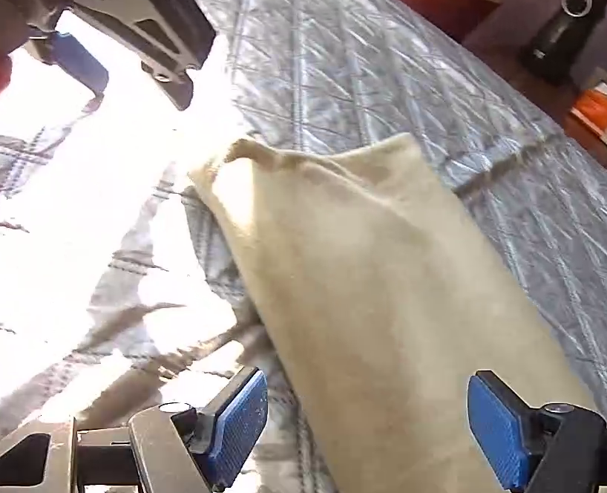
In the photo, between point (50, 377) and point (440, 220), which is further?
point (440, 220)

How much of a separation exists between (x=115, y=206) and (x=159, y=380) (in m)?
0.09

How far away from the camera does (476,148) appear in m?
0.44

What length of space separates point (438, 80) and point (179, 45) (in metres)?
0.37

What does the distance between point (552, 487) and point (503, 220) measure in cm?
34.2

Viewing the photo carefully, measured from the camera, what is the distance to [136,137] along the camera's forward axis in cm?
29.4

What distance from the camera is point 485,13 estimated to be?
1.07 m

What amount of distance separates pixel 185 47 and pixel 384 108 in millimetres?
251

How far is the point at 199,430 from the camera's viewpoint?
0.312 ft

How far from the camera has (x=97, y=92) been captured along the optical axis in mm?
292

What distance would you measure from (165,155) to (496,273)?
0.625 ft

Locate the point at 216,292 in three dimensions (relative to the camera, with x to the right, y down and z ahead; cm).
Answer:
(-3.9, 2.0, 24.5)

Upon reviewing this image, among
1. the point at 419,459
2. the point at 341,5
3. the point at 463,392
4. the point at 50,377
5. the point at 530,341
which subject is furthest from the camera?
the point at 341,5

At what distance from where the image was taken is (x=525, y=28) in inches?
51.68

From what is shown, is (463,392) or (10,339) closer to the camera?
(10,339)

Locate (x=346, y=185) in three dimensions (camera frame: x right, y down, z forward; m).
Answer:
(0.023, -0.033, 0.302)

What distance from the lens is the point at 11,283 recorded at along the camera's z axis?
0.676 feet

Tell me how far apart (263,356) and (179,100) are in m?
0.13

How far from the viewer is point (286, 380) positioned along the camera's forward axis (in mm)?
227

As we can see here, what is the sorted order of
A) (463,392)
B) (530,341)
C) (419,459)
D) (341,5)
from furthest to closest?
(341,5) > (530,341) > (463,392) > (419,459)

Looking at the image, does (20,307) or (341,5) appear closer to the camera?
(20,307)

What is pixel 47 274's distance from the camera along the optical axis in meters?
0.22

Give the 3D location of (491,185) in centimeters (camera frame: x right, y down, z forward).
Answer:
(14.4, -4.7, 41.1)
